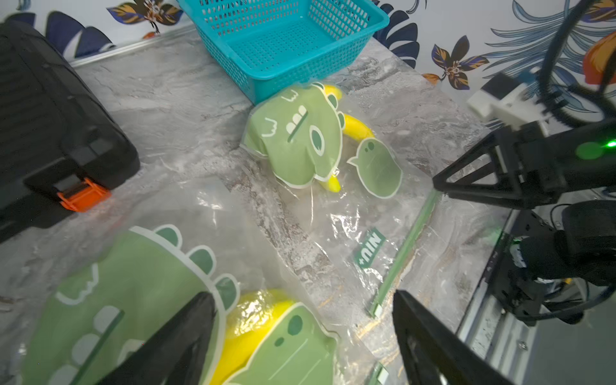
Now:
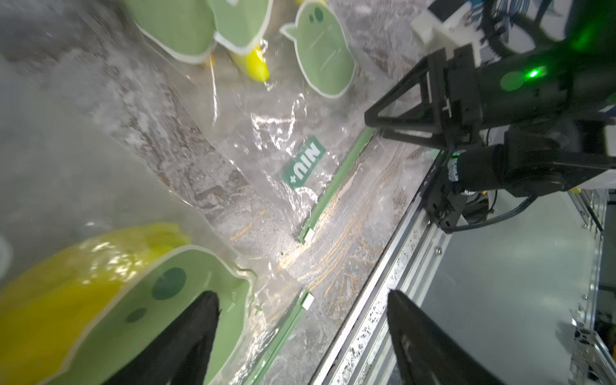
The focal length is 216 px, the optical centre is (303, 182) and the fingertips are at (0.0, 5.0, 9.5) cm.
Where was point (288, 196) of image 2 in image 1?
[359, 275]
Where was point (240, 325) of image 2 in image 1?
[331, 378]
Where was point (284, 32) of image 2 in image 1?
[350, 162]
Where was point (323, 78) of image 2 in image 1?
[378, 185]
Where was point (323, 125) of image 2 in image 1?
[381, 218]
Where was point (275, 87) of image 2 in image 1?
[345, 196]
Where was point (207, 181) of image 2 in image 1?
[301, 261]
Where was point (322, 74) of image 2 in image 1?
[377, 183]
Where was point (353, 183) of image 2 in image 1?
[413, 267]
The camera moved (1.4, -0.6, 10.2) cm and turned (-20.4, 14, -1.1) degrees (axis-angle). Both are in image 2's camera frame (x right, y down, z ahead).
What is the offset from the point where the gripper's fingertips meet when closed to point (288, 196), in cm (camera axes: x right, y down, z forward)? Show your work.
In image 1: (359, 275)
Lens distortion: small
With the camera's turn undone = (359, 275) rotated by (20.4, -14, 1.1) degrees = (301, 192)
Parallax in x = 301 - 288 = 13 px
Pixels from centre = 301 - 303 = -2 px
Depth = (focal length · move right - pixels from centre · move ahead) / parallax = (216 · 1.4 - (-2) · 10.2) / 13 = (302.4 - (-20.4)) / 13 = 322.8 / 13 = 24.8 cm
Right of the camera = (x - centre x) · depth / focal length = (288 - 303) · 24.8 / 216 = -1.7 cm
Down from the camera = (y - centre y) · depth / focal length = (196 - 182) · 24.8 / 216 = 1.6 cm
Offset = (right, down, depth) - fingertips = (-1.7, 1.6, 24.8) - (0.0, 5.0, 9.5) = (-1.7, -3.4, 15.3) cm
Would closing now pinch that exact spot? no
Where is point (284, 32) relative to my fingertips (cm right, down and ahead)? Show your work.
In image 1: (350, 162)
Lens distortion: small, but non-square pixels can throw off triangulation
Depth ≈ 23.9 cm
Right of the camera ≈ -2.1 cm
Down from the camera ≈ -15.5 cm
Offset = (right, down, depth) - fingertips = (-2.1, -15.5, 23.9) - (0.0, 5.0, 9.5) = (-2.1, -20.5, 14.4) cm
Would closing now pinch that exact spot? no
